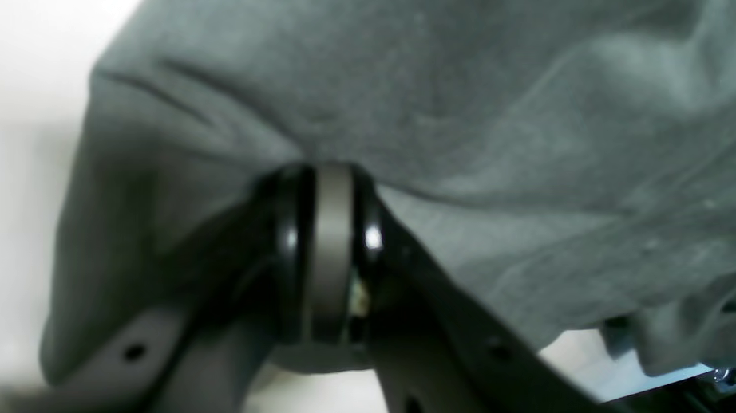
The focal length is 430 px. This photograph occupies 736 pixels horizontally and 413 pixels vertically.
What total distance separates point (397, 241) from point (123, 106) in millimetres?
69

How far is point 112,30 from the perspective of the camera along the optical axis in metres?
0.09

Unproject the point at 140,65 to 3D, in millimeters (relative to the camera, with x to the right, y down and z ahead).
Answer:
(-49, -31, 90)

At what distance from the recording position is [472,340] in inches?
2.66

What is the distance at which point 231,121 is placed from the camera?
0.10 m

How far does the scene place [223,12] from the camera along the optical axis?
91 mm

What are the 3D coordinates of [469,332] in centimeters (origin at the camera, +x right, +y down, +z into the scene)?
(1.6, 2.0, 6.9)

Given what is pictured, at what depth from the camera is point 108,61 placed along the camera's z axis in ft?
0.30

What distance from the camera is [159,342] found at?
6.1cm

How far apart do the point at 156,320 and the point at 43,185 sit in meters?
0.06

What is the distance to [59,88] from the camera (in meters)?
0.09

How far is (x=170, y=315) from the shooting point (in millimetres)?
66

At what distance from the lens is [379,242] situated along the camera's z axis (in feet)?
0.31

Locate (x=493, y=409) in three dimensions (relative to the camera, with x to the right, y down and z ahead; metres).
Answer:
(0.016, 0.026, 0.056)

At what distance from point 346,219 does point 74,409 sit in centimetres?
6.0

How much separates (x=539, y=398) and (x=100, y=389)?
0.06 meters
